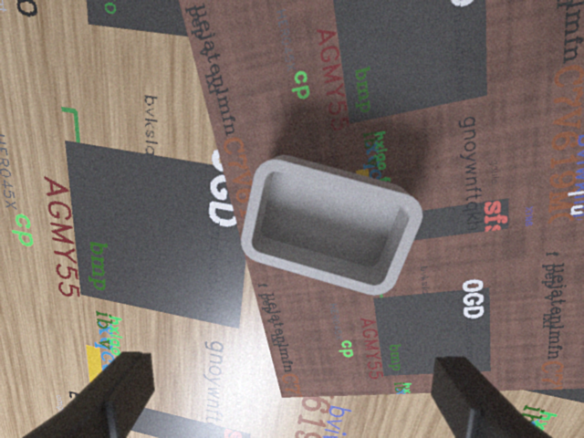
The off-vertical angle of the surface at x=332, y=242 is 90 degrees.
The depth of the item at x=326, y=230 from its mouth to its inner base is 2.1 centimetres.
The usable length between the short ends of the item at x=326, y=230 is 6.9 centimetres.
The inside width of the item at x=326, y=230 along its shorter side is 4.3 centimetres.
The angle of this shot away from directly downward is 19 degrees.
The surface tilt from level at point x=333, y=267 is 90 degrees.
